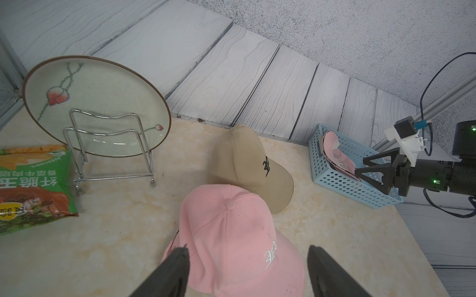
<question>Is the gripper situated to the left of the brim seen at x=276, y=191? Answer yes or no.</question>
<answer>Yes</answer>
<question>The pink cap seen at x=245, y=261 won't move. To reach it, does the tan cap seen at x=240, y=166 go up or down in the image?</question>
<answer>Down</answer>
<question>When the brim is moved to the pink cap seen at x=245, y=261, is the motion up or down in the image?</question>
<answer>Down</answer>
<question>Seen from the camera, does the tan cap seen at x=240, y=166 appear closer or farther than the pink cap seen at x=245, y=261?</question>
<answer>Farther</answer>
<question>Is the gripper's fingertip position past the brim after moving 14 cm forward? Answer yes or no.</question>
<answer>No</answer>
